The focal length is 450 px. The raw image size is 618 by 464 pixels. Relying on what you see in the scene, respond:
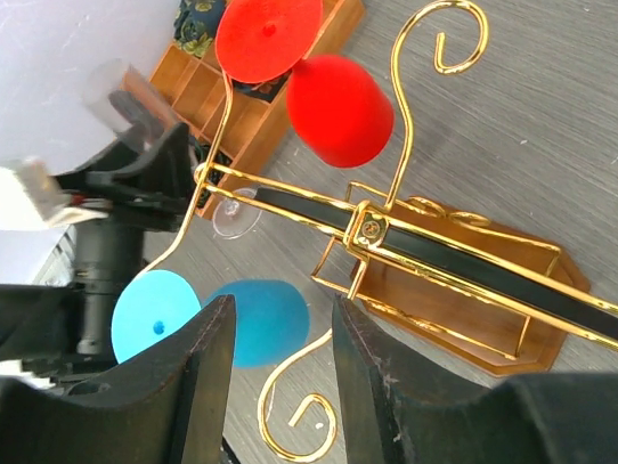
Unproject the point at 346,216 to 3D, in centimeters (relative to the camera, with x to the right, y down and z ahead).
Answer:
(1.8, -0.8, 22.0)

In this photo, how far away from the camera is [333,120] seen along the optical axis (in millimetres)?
359

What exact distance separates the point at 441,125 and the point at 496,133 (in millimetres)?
60

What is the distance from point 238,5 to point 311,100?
8.5cm

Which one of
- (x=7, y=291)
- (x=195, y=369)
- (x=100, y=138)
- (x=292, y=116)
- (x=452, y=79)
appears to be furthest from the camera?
(x=100, y=138)

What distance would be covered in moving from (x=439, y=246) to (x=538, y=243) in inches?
10.85

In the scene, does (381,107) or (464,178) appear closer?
(381,107)

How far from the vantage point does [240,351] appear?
0.35 meters

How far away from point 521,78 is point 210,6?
43.0cm

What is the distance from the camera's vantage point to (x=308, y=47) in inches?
10.54

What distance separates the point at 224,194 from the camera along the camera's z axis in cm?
29.0

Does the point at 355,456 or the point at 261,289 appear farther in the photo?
the point at 261,289

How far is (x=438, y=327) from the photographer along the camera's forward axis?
0.45 meters

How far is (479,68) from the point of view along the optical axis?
20.05 inches

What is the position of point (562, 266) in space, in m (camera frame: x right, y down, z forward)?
(0.233, 0.032, 0.419)

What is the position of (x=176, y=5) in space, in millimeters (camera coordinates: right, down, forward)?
(-205, -349, 691)

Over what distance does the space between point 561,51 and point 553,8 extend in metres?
0.05

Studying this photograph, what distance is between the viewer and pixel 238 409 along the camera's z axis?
555 millimetres

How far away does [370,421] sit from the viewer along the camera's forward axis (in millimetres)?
78

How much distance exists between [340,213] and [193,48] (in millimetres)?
542

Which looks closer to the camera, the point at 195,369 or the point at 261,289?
the point at 195,369

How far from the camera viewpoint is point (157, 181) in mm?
373

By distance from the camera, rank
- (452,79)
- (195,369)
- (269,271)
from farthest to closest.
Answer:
1. (269,271)
2. (452,79)
3. (195,369)
